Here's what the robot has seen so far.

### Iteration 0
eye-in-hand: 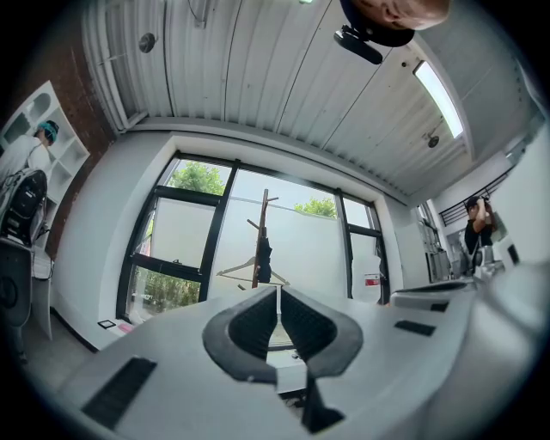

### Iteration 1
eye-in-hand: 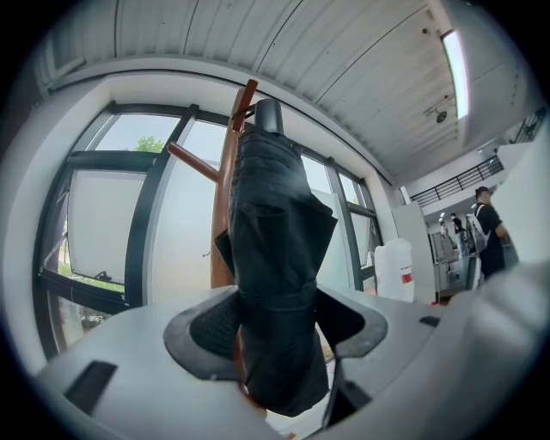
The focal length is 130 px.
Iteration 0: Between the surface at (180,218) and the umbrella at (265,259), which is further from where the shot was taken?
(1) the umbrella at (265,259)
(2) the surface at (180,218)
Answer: 2
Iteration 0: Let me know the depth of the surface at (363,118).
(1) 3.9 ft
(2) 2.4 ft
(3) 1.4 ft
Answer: 1
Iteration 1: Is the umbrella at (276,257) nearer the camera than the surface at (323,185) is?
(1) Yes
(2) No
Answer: 1
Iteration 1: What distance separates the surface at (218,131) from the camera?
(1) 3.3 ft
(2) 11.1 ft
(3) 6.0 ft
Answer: 1
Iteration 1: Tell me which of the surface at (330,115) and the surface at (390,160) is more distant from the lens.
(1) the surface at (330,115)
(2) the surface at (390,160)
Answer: 2
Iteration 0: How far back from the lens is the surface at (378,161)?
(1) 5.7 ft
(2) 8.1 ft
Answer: 1
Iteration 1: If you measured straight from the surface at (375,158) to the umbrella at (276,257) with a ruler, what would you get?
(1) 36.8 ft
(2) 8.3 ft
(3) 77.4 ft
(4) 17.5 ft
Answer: 2
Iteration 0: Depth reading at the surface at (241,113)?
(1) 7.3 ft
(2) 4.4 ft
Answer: 2
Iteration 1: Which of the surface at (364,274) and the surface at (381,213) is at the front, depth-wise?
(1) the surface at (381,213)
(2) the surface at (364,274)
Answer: 2
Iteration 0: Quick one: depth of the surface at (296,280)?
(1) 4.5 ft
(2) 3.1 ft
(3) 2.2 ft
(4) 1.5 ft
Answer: 1
